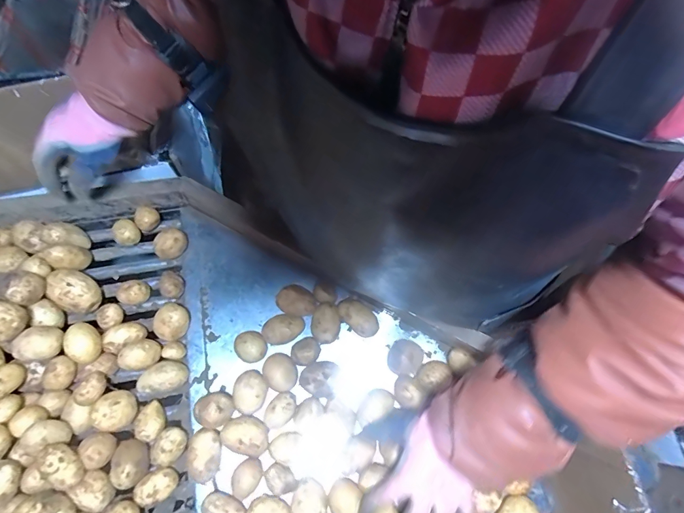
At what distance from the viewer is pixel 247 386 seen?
18.88 inches

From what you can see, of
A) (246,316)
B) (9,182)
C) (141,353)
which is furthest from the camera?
(9,182)

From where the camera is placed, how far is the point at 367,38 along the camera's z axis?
15.8 cm

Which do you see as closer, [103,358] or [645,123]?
[645,123]

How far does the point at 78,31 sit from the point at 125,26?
0.67 m

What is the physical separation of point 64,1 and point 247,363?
3.628ft

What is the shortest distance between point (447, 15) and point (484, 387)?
1.070ft

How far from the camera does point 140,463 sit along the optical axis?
43.1 cm

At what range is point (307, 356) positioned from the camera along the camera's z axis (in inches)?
20.29

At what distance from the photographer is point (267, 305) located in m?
0.55

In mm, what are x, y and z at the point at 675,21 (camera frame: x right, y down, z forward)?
(102, -72, 114)

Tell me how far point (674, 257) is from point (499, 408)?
0.20 m

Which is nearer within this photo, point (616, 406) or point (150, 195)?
point (616, 406)

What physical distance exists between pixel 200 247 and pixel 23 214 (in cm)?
26.1

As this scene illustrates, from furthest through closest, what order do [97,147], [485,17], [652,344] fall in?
[97,147], [652,344], [485,17]

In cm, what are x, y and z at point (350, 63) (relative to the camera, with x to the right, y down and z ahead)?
(0.4, -8.7, 16.6)

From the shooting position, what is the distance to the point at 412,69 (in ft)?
0.44

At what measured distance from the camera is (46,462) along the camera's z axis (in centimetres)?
40.3

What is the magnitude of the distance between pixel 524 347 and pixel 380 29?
1.067ft

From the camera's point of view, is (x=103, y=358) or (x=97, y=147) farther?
(x=103, y=358)

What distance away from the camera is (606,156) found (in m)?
0.14

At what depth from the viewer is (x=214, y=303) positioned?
21.73 inches

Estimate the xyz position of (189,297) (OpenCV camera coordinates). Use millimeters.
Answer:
(-227, 61, 552)
